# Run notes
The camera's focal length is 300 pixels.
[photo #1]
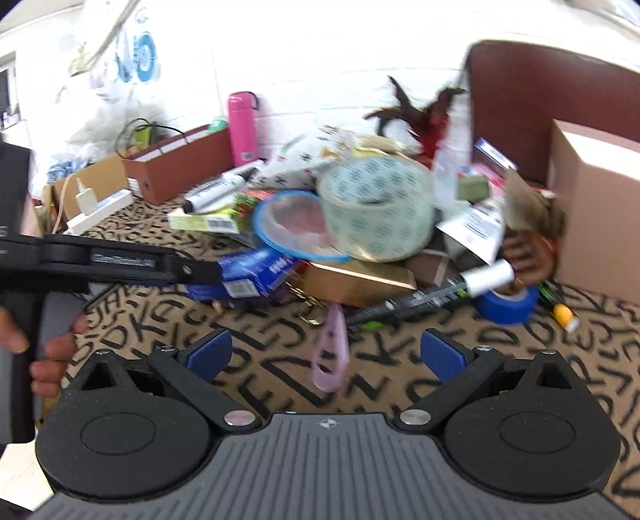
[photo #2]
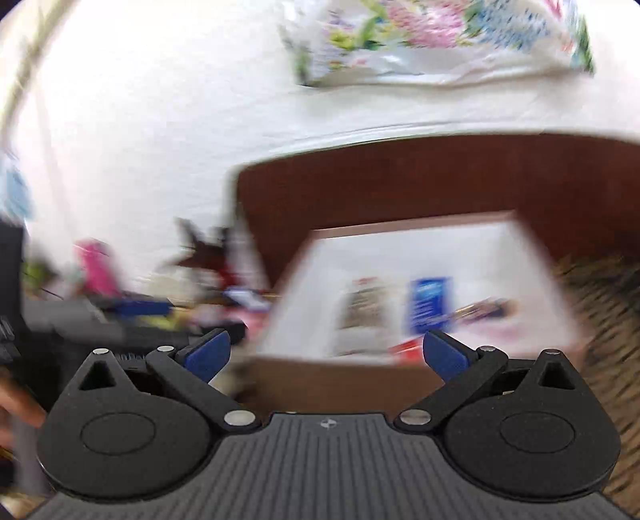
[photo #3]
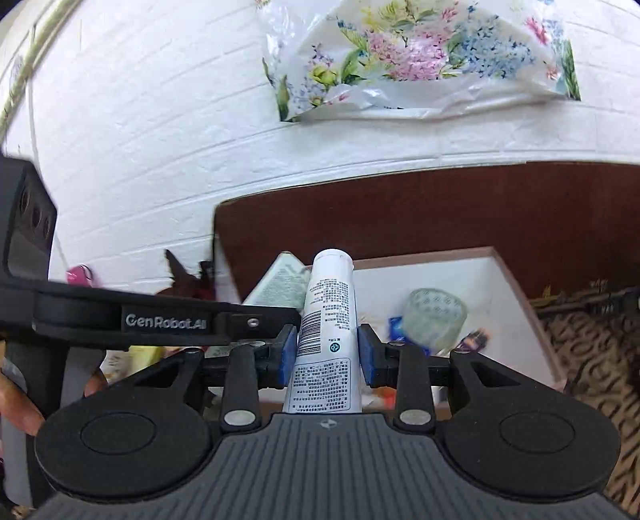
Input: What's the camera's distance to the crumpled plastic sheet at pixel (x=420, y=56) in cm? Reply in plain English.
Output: Looks like 30.0 cm.
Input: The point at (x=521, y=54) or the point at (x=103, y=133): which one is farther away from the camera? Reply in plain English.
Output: My answer is the point at (x=103, y=133).
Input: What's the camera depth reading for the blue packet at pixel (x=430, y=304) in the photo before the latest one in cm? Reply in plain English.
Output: 40.5 cm or so.
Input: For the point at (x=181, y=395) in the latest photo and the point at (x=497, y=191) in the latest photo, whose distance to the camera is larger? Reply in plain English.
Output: The point at (x=497, y=191) in the latest photo lies farther out.
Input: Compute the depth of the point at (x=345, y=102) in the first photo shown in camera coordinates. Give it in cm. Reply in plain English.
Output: 54.6 cm.
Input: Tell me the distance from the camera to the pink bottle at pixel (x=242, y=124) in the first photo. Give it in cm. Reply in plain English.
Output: About 64.1 cm.
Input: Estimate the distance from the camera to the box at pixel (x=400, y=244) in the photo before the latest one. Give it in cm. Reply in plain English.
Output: 44.6 cm.
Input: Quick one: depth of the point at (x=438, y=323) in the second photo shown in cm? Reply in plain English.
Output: About 37.2 cm.
